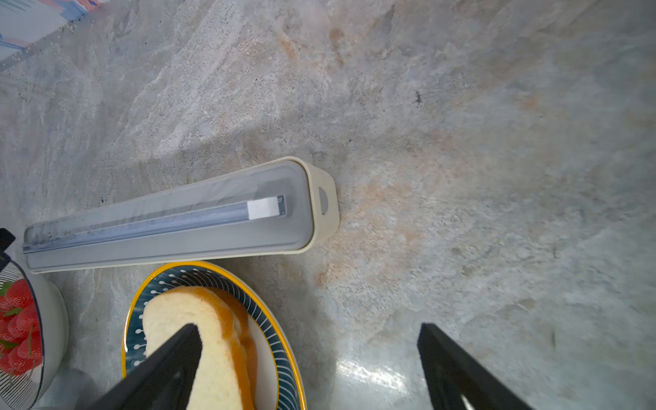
1. Check the distance from my fingertips to the plate seen at (278, 387).
Around 13.6 cm to the plate seen at (278, 387).
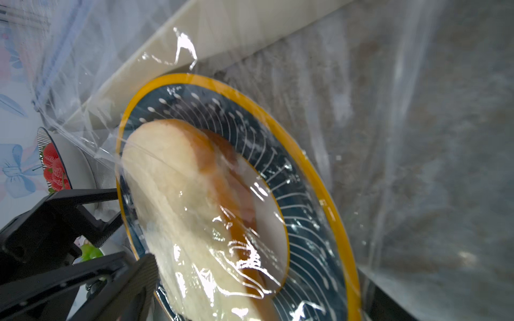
2. Check the distance from my fingertips to the bread.
Around 4.5 cm to the bread.
